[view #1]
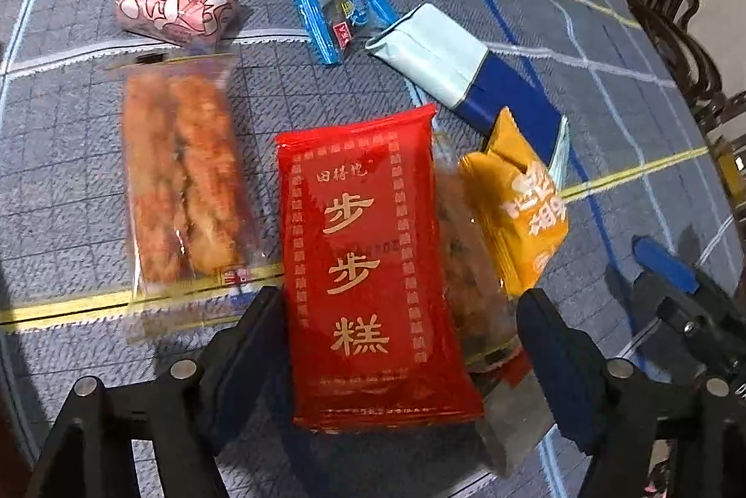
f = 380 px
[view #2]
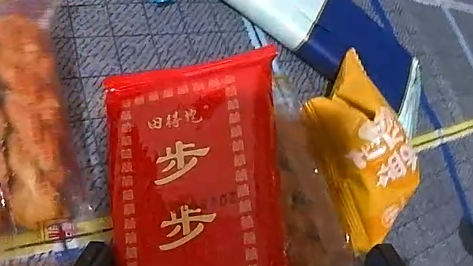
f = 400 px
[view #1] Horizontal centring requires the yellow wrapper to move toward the left.
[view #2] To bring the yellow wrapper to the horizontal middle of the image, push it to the left.
